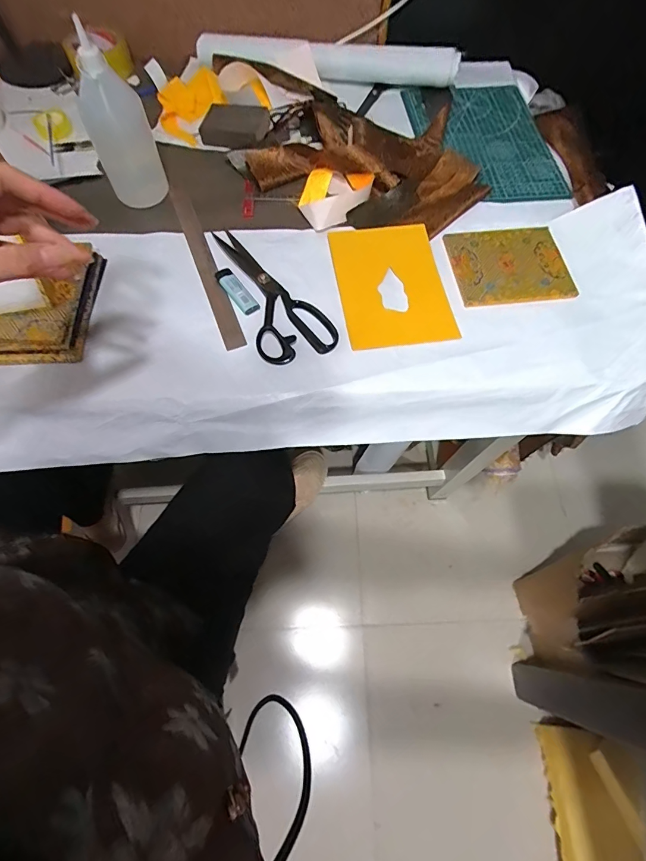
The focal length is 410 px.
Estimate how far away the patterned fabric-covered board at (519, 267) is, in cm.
57.3
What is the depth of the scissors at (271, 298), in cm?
54.5
